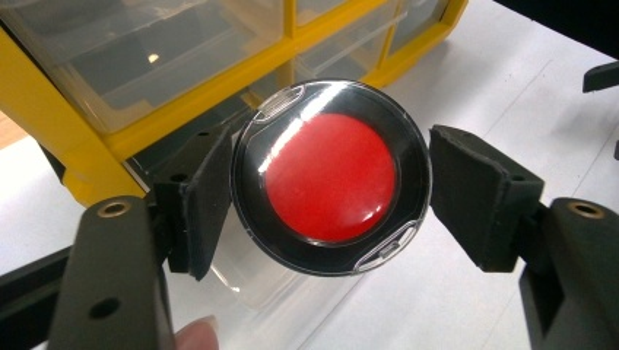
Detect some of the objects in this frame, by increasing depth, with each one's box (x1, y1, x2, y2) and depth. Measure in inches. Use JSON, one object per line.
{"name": "clear plastic drawer", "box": [0, 0, 283, 133], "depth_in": 5.1}
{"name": "yellow drawer cabinet", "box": [0, 0, 466, 206], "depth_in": 5.1}
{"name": "clear plastic drawer", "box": [295, 0, 406, 80], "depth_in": 10.5}

